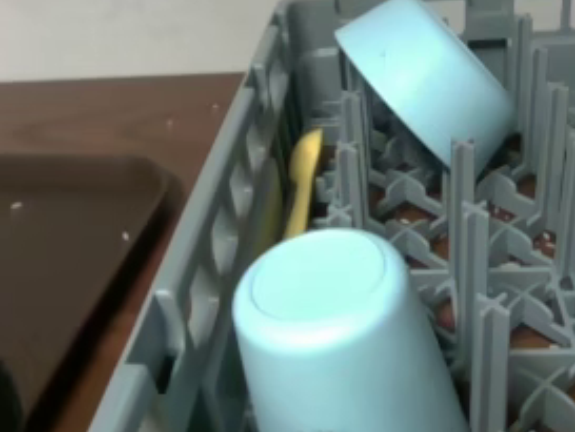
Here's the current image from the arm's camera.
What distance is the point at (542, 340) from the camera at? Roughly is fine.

approx. 0.31 m

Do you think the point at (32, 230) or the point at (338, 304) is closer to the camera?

the point at (338, 304)

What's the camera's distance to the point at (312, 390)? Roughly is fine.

approx. 0.20 m

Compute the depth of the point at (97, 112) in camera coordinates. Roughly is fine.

approx. 0.60 m

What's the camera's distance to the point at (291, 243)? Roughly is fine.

approx. 0.24 m

